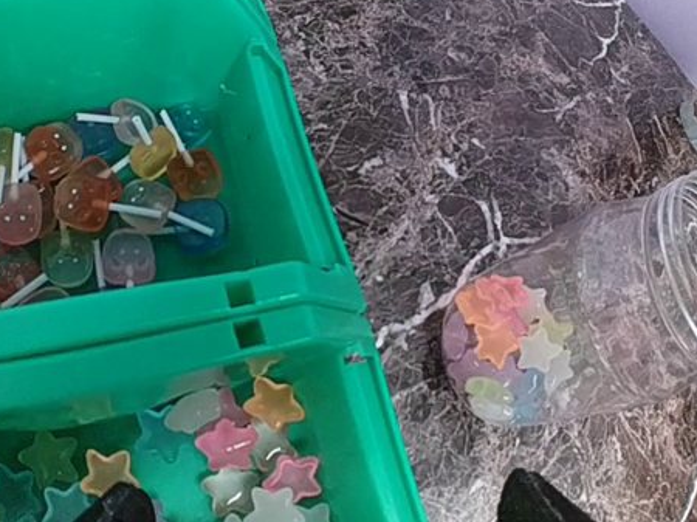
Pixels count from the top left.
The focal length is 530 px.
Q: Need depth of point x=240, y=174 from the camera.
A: approximately 0.204 meters
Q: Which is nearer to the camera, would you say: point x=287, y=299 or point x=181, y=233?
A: point x=287, y=299
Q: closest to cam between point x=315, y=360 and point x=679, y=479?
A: point x=315, y=360
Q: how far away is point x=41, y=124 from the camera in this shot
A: approximately 0.188 meters
